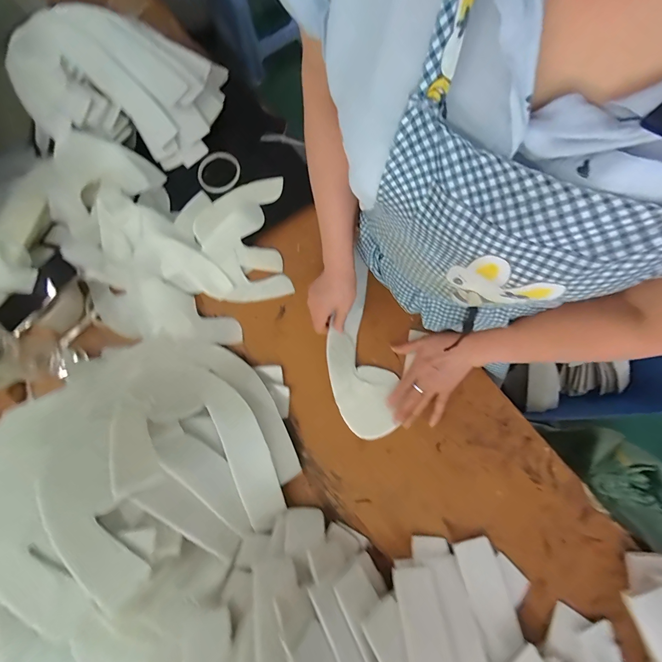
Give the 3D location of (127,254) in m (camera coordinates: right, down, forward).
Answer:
(-0.382, -0.143, 0.618)

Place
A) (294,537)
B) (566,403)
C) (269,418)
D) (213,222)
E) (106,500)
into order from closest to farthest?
(106,500) → (294,537) → (269,418) → (213,222) → (566,403)

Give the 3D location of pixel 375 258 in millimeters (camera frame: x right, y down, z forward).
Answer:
(64, -103, 468)

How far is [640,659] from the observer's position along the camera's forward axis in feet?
1.540

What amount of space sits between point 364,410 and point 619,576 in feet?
1.461

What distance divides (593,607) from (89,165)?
3.663 ft

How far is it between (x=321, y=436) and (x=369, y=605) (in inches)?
9.26

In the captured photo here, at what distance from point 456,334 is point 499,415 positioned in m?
0.160

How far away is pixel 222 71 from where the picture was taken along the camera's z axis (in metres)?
0.665

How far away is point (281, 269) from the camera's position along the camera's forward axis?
63.1 cm

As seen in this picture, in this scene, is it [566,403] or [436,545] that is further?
[566,403]

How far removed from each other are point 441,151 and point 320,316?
1.181 feet

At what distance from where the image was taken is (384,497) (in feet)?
1.756

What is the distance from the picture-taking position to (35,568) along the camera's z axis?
14.23 inches

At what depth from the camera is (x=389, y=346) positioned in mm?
579

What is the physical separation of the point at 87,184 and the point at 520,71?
751 mm

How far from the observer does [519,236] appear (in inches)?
7.97

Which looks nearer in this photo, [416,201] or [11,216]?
[416,201]

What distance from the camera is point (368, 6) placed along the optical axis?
190 millimetres

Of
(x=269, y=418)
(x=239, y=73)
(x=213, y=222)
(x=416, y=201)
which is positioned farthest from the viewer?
(x=239, y=73)

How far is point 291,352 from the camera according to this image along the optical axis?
1.972 ft

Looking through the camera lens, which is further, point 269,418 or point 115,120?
point 115,120

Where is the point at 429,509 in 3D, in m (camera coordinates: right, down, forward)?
(0.155, 0.282, 0.521)
